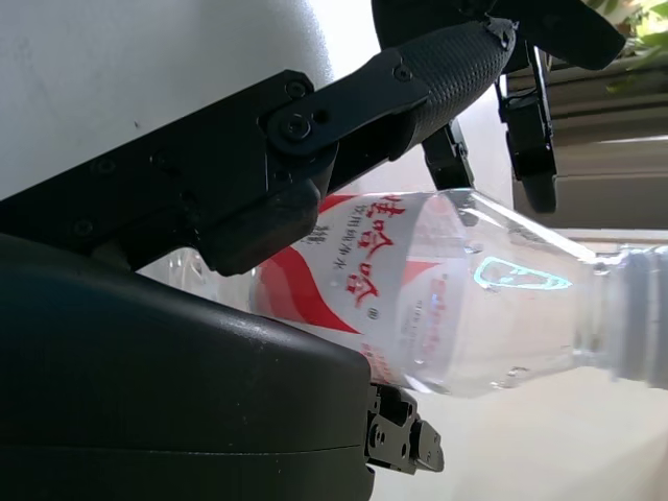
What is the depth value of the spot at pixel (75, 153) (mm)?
149mm
